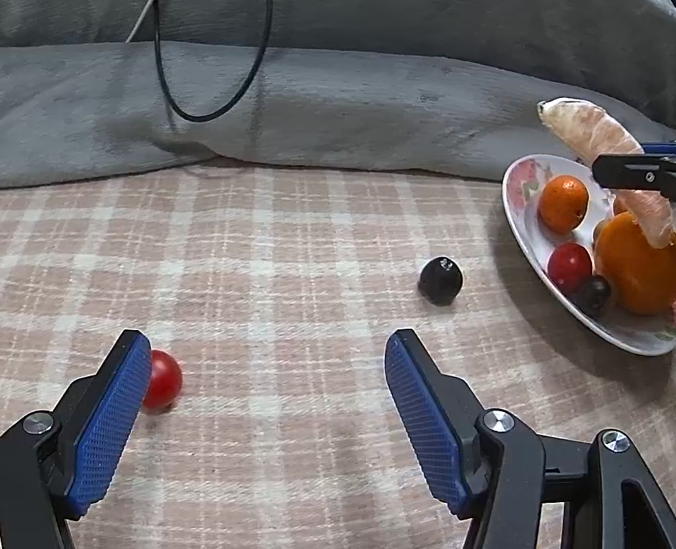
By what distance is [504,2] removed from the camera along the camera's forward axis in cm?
26.6

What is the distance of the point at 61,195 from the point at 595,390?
0.356m

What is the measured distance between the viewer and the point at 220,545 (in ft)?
0.461

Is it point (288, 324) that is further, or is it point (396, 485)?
point (288, 324)

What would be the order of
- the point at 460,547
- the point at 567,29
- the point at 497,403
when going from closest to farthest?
the point at 460,547, the point at 497,403, the point at 567,29

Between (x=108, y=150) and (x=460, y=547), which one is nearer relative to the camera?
(x=460, y=547)

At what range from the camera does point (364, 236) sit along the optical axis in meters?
0.263

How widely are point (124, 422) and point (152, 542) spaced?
86mm

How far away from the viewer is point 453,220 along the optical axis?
0.291m

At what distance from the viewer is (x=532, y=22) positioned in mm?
282

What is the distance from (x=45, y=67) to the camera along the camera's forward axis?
0.685 ft

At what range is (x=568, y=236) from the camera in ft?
0.979

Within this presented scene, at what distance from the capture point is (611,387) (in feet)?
0.750

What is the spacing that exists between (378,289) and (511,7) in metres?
0.243

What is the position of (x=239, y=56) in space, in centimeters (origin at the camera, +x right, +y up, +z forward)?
(-5.9, 13.7, 24.1)

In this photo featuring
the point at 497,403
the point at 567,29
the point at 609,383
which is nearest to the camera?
the point at 497,403

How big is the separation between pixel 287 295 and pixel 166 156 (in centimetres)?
12.5

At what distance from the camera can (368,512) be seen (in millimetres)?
163

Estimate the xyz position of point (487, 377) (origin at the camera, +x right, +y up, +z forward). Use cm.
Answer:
(8.2, -5.6, 21.9)

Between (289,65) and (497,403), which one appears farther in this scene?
(289,65)

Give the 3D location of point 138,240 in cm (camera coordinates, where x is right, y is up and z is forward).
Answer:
(-11.1, 1.7, 22.2)

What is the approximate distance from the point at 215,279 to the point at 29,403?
115mm

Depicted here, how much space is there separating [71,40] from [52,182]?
104mm
